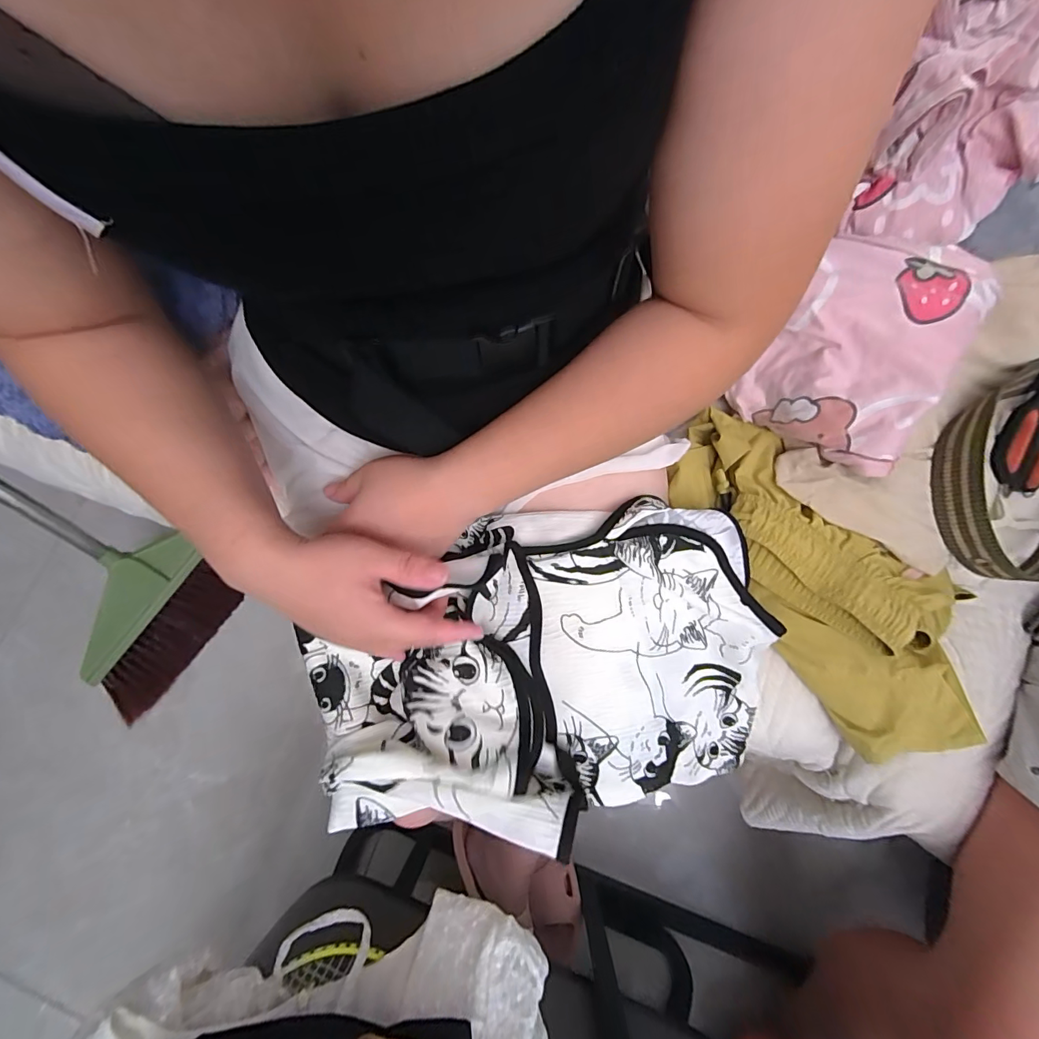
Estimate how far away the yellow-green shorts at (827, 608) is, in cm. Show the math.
Edge pixels: (714, 407), (966, 748)
True size ≈ 38.4 cm
Size in the image = √((966 - 714)² + (748 - 407)²) = 424 px
Focal length ≈ 450 px
Depth = focal length · true size / size in the image = 450 · 38.4 / 424 = 40.8 cm
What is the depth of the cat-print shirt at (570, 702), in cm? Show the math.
Edge pixels: (298, 634), (781, 634)
True size ≈ 39.5 cm
Size in the image = 781 - 298 = 483 px
Depth = focal length · true size / size in the image = 450 · 39.5 / 483 = 36.8 cm
